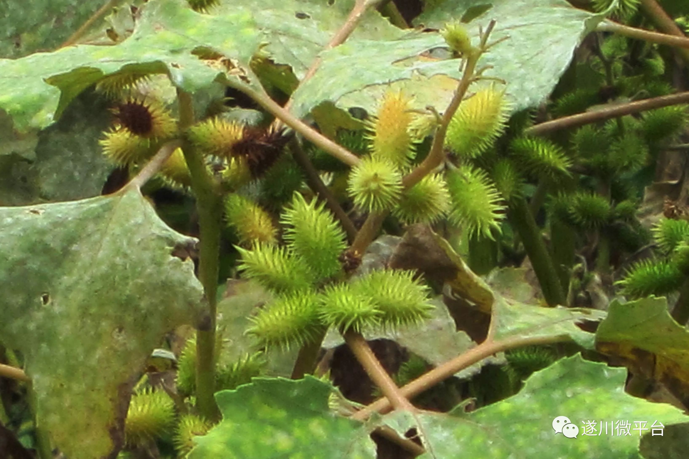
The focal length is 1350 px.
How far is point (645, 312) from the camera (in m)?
0.351
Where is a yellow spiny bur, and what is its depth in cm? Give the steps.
Pixel: (392, 129)
Endpoints: (391, 162), (393, 92)
Span in pixels = √((393 − 391)² + (162 − 92)²) = 70 px
Real span ≈ 1.9 cm
Depth = focal length × real span ÷ span in pixels = 1350 × 1.9 ÷ 70 = 36.6 cm
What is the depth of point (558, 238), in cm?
54.7
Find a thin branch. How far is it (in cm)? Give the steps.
Pixel: (204, 260)
Endpoints: (185, 92), (213, 417)
Span in pixels = √((213 − 185)² + (417 − 92)²) = 326 px
Real span ≈ 9.5 cm
Depth = focal length × real span ÷ span in pixels = 1350 × 9.5 ÷ 326 = 39.3 cm
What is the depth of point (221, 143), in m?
0.382
